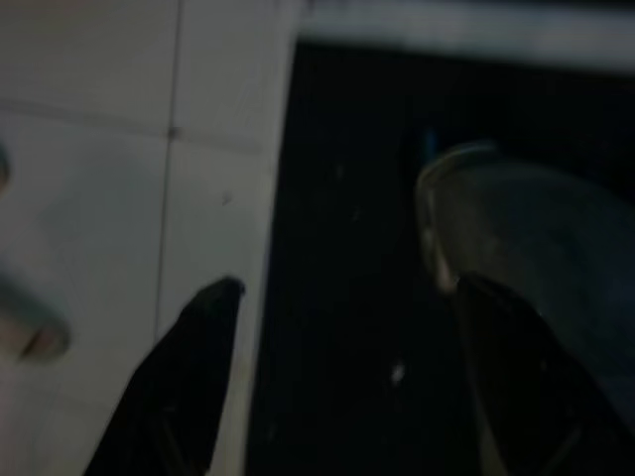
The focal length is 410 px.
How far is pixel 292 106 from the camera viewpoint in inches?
21.93

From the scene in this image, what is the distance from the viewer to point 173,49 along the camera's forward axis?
0.592 metres

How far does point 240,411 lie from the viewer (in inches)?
27.31

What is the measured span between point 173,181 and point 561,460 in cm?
64.1

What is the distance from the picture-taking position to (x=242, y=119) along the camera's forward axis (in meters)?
0.581

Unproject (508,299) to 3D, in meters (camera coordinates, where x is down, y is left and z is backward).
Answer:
(0.014, -0.041, -0.088)

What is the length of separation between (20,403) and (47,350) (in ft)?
0.448

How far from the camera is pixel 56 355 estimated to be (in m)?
0.787

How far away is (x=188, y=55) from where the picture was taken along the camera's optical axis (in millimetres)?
586

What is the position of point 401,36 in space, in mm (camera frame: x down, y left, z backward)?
(-256, -102, -513)

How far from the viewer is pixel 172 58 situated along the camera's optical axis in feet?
1.952

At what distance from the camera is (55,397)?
2.644ft

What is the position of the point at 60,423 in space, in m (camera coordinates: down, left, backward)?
(0.382, 0.532, -0.820)

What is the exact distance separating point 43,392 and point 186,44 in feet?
2.377

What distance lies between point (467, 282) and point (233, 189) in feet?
1.761

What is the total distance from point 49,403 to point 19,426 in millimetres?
91

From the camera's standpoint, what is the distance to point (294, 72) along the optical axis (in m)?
0.546
